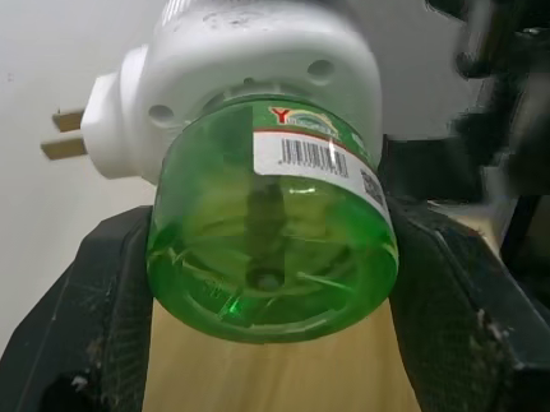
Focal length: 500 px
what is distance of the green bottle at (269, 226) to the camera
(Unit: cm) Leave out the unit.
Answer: 8
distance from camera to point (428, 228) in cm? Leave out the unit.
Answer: 8
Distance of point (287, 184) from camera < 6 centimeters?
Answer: no
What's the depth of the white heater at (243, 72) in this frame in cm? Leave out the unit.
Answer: 9
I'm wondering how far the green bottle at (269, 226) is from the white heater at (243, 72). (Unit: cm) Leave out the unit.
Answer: 3
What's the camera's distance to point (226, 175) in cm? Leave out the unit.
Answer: 8
